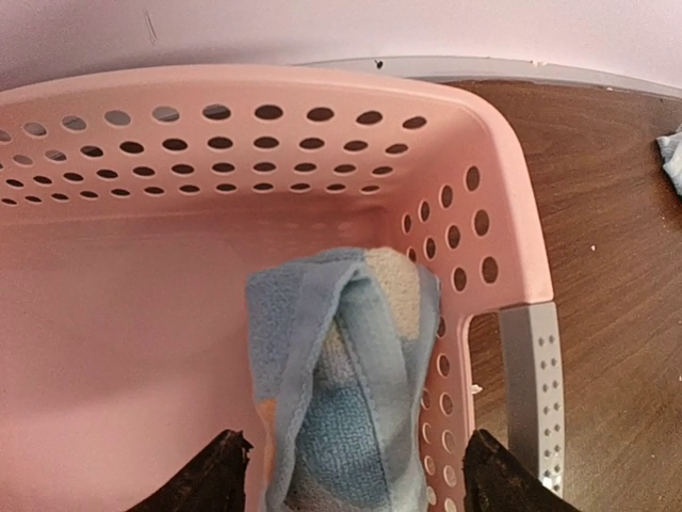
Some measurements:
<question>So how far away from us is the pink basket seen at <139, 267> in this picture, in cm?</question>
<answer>It's roughly 13.4 centimeters from the lens.</answer>
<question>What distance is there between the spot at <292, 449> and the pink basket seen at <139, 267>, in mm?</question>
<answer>Just about 100 millimeters.</answer>
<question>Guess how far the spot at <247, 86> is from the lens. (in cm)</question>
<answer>I'd say 8.5 centimeters.</answer>
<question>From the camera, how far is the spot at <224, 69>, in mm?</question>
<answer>That's 80 millimeters.</answer>
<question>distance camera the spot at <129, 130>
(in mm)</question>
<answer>About 89 millimeters.</answer>
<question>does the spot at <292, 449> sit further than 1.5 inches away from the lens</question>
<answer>yes</answer>
